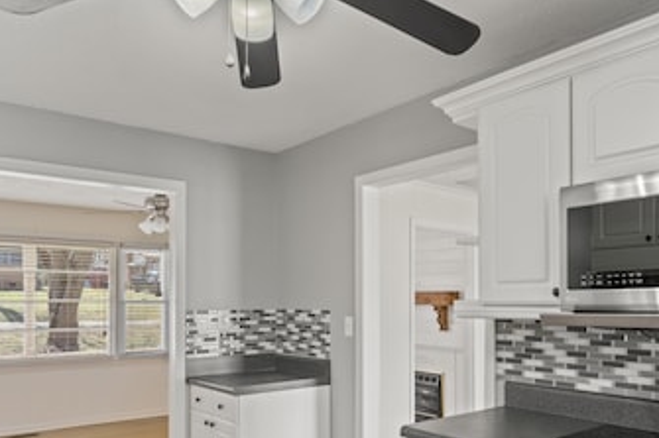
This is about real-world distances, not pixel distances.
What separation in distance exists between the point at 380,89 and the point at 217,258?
1557mm

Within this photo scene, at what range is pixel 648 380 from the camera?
202 centimetres

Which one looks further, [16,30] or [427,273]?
[427,273]

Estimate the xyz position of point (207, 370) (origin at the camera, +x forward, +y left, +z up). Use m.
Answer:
(3.81, 0.75, -0.95)

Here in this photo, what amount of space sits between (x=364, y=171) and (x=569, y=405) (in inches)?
68.7

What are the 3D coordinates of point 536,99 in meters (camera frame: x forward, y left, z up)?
(2.13, -0.72, 0.41)

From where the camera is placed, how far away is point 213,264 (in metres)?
3.90

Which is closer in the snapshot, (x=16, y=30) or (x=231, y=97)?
(x=16, y=30)

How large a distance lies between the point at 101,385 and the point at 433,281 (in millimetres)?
3833

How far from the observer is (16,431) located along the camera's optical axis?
6.06 meters

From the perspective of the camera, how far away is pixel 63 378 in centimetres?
639

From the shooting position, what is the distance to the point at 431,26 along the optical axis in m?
1.55

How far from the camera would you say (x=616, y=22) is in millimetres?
2312

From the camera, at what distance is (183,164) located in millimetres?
3895

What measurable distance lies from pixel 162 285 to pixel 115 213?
0.96 metres

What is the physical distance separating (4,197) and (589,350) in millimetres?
5803

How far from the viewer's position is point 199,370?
12.4ft

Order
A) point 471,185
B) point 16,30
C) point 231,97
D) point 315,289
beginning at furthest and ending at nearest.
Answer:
point 471,185, point 315,289, point 231,97, point 16,30

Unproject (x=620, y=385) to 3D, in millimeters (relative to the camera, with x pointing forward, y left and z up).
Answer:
(2093, -1054, -604)

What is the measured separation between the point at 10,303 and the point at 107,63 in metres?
4.45

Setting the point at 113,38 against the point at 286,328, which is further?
the point at 286,328

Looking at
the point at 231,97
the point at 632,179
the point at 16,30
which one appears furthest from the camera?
the point at 231,97

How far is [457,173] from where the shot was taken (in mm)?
3224
